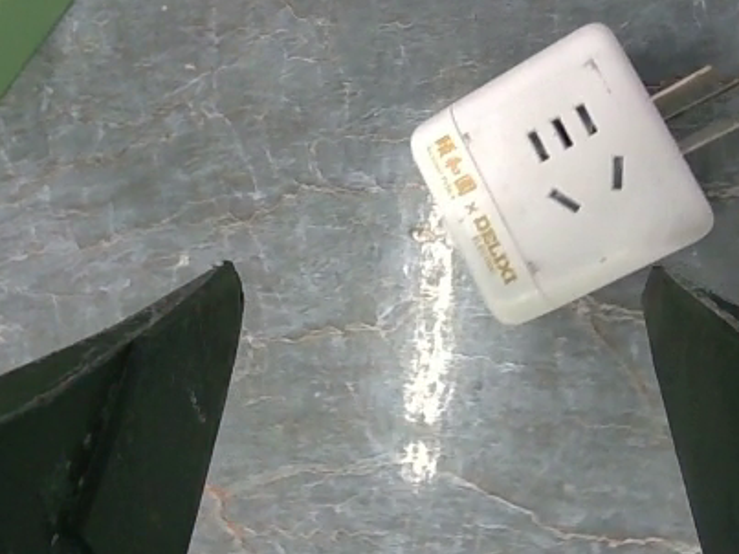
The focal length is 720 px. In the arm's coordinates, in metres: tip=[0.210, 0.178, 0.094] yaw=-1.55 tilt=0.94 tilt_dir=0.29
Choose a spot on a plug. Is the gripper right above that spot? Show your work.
Plug: at (558, 178)
Spot straight below the gripper: (480, 273)
Gap right in the picture ≈ 0.018 m
Gap up in the picture ≈ 0.022 m
Picture right, in the arm's axes = (cos(yaw), sin(yaw)) = (cos(-1.55), sin(-1.55)) = (0.021, -1.000)
Picture up, in the arm's axes = (-sin(yaw), cos(yaw)) = (1.000, 0.021)
Move = gap right * picture right + gap up * picture up = 0.018 * (0.021, -1.000) + 0.022 * (1.000, 0.021) = (0.022, -0.018) m
Goal = tip + move = (0.210, 0.178) + (0.022, -0.018) = (0.232, 0.160) m
Distance to move = sqrt(0.022^2 + (-0.018)^2) = 0.028 m
Lined up (within 0.02 m)? 0.028 >= 0.02, so no
